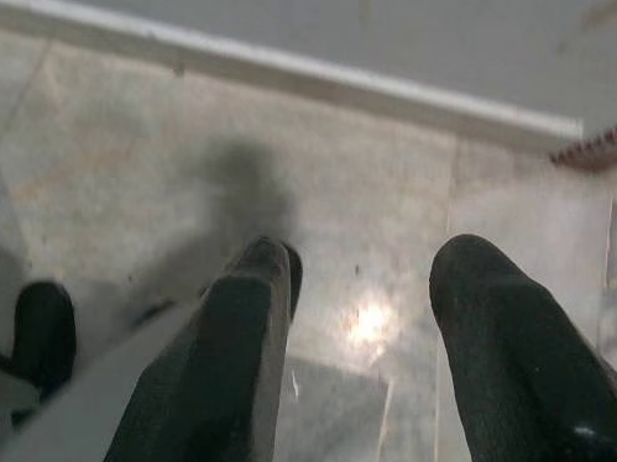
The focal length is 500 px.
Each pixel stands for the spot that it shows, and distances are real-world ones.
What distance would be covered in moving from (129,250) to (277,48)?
0.962 ft

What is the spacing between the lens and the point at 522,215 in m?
0.614

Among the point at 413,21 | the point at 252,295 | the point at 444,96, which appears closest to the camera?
the point at 252,295

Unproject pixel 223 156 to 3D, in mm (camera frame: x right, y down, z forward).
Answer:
(-103, -90, 612)

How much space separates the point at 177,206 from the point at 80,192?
117 mm

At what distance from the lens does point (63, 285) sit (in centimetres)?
60.8

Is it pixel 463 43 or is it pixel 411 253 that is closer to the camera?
pixel 463 43

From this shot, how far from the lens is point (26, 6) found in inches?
22.76

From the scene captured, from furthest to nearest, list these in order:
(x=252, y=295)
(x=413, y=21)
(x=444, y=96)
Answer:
(x=444, y=96)
(x=413, y=21)
(x=252, y=295)

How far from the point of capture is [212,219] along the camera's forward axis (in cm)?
61.2

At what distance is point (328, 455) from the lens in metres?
0.598

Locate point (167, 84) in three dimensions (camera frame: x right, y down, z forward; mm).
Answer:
(-170, -176, 612)

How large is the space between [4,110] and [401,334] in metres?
0.547

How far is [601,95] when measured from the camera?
1.560 ft

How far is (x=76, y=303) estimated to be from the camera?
0.607 m

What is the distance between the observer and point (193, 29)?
0.577 metres

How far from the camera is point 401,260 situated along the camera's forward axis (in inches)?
24.04

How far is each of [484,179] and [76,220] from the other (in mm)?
494

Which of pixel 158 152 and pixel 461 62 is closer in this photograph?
pixel 461 62

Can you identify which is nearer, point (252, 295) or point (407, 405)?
point (252, 295)

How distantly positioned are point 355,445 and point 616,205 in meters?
0.434

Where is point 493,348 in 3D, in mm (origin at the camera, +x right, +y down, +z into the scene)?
(26, 16, 69)

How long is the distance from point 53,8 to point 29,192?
0.212m
